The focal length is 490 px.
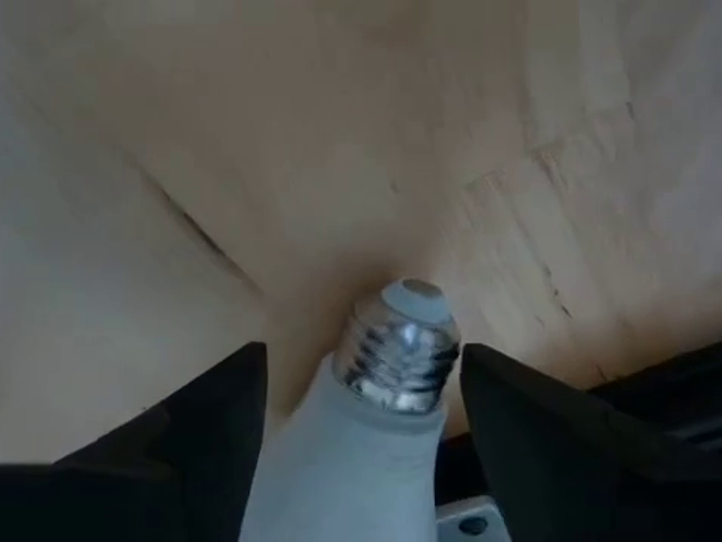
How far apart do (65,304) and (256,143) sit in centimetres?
6.6

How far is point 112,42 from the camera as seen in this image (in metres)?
0.08

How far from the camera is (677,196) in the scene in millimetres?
124

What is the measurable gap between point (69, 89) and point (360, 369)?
0.282 feet

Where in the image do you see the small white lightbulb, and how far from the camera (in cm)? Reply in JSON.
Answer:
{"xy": [345, 459], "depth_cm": 12.4}

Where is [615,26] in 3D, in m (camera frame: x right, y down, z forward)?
(0.047, -0.046, 0.096)

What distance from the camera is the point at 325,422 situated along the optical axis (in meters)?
0.13

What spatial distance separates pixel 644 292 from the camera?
0.469 ft

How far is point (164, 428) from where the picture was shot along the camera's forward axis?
2.50 inches

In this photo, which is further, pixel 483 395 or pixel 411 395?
pixel 411 395

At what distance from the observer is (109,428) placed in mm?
150

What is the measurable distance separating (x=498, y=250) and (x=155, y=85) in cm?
8.7

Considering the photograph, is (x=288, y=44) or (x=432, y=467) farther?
(x=432, y=467)

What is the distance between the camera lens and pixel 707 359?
0.510 ft

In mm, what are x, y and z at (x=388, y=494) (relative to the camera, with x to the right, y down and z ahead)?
(7, 58, 127)

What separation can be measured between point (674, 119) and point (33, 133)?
0.13 m

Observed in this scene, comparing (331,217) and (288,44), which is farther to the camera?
(331,217)

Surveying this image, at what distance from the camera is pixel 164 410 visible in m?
0.07
